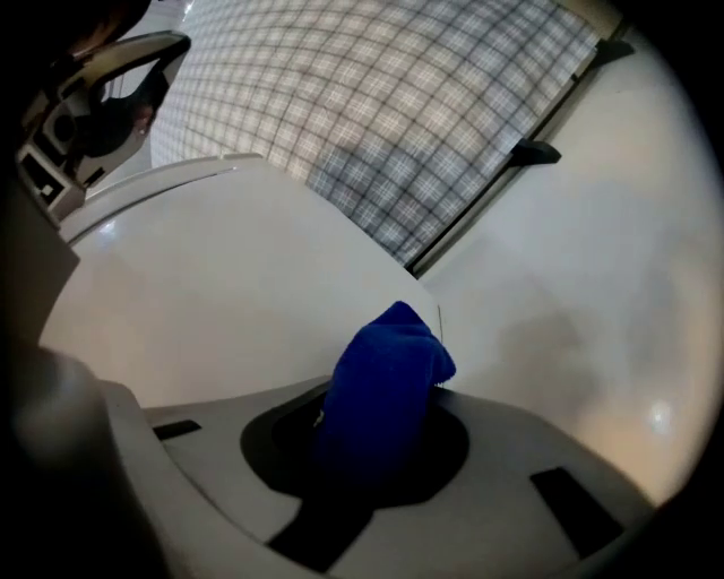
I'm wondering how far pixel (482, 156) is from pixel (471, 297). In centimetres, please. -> Best guess: 31.5 cm.
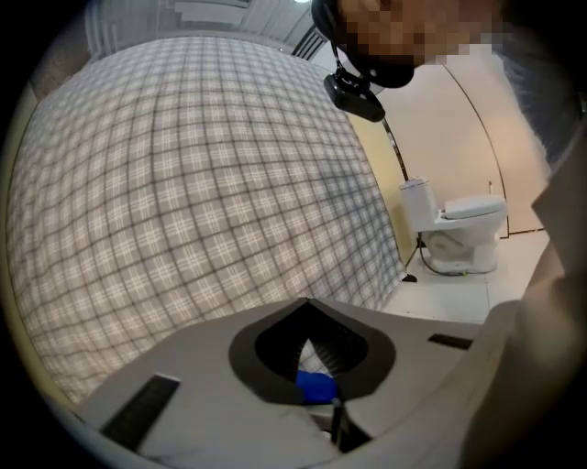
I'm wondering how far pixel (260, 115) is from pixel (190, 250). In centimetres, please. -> Best guess: 46.5 cm.
